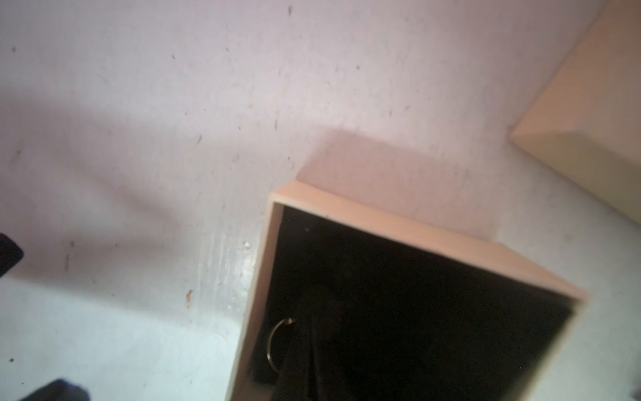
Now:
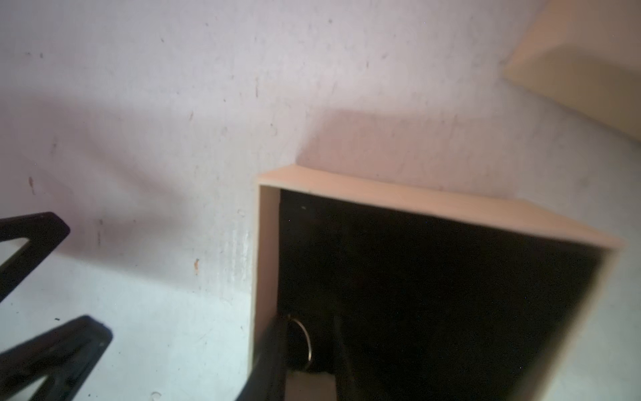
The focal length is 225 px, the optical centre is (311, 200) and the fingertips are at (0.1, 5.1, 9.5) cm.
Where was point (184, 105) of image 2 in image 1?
[191, 127]
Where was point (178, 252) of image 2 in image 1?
[167, 282]
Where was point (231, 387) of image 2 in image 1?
out of view
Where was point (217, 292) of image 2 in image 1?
[211, 327]
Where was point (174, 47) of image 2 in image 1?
[187, 67]
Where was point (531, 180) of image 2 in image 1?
[525, 232]
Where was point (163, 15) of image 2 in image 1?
[177, 31]
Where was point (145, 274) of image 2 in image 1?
[123, 304]
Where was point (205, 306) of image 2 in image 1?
[194, 342]
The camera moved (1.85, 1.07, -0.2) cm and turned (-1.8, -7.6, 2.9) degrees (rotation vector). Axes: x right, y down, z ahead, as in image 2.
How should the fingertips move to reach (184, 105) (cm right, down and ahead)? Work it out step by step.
In image 1: (191, 127)
Lens distortion: small
Corrected for the turn = (191, 127) rotated by (1.8, 7.6, -2.9) degrees = (223, 129)
Parallax in x = 223 - 184 = 39 px
Pixels from centre = 223 - 311 = -88 px
Depth = (focal length * move right - pixels from centre * move ahead) / parallax = (225 * 1.85 - (-88) * (-0.2)) / 39 = (416.25 - 17.6) / 39 = 398.65 / 39 = 10.2 cm
Right of the camera: about -5.8 cm
Down from the camera: about -4.0 cm
Offset = (right, down, depth) - fingertips = (-5.8, -4.0, 10.2) - (0.1, 5.1, 9.5) = (-5.9, -9.1, 0.7) cm
Between the fingers? no
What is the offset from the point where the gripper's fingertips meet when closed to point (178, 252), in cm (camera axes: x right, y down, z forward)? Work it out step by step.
In image 1: (167, 282)
Lens distortion: small
Corrected for the turn = (167, 282) rotated by (1.8, 7.6, -2.9) degrees = (211, 275)
Parallax in x = 211 - 178 = 33 px
Pixels from centre = 211 - 311 = -100 px
Depth = (focal length * move right - pixels from centre * move ahead) / parallax = (225 * 1.85 - (-100) * (-0.2)) / 33 = (416.25 - 20) / 33 = 396.25 / 33 = 12.0 cm
Right of the camera: about -7.1 cm
Down from the camera: about 2.6 cm
Offset = (right, down, depth) - fingertips = (-7.1, 2.6, 12.0) - (0.1, 5.1, 9.5) = (-7.2, -2.5, 2.5) cm
Between the fingers? no
